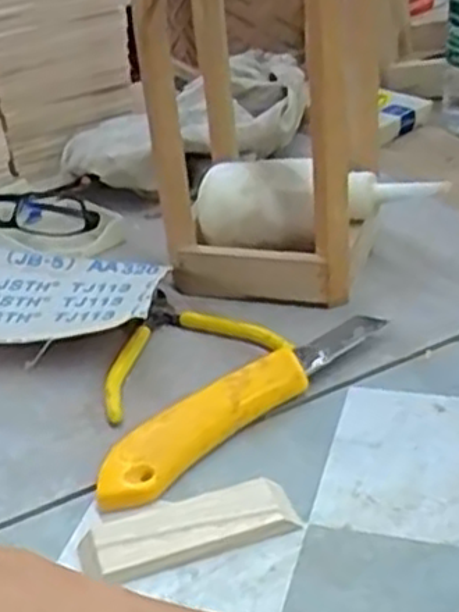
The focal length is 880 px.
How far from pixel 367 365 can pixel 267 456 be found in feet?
0.289

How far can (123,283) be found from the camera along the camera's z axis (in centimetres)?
54.9

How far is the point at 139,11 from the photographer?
1.570 ft

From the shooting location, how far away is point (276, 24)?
3.012ft

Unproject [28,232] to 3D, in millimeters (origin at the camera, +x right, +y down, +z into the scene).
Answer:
(-148, -54, 640)

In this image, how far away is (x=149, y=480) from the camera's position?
0.411 m

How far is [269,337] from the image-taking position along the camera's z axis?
0.510 m

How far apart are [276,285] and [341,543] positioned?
0.661ft

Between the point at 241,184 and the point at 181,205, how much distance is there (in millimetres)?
44

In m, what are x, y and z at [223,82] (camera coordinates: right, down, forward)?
(-0.005, -0.154, 0.604)

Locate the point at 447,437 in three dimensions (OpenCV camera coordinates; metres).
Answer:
(0.107, 0.065, 0.437)

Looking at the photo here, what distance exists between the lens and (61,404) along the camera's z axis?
489 millimetres

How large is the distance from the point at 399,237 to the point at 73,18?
0.367 m

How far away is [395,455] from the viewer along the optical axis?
0.430 metres

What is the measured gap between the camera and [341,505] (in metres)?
0.404

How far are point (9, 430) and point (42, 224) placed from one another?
0.230 m

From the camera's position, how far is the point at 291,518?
39.7cm
